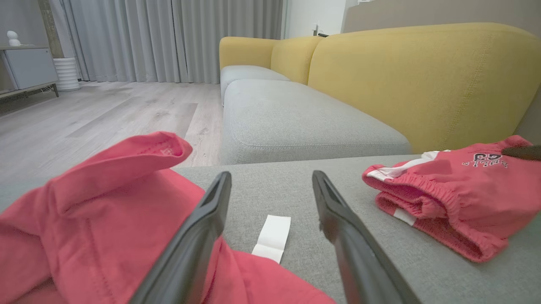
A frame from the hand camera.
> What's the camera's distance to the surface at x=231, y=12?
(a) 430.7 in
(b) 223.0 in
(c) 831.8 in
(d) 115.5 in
d
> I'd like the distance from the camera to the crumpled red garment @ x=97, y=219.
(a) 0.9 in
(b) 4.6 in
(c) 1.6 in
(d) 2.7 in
b
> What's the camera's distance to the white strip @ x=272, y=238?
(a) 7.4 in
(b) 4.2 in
a
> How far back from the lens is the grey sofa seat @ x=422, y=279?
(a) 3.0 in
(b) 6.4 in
b
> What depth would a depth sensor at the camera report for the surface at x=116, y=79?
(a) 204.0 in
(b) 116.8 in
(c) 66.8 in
b
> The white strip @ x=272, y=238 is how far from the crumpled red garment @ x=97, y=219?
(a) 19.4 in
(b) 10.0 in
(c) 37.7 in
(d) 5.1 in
d
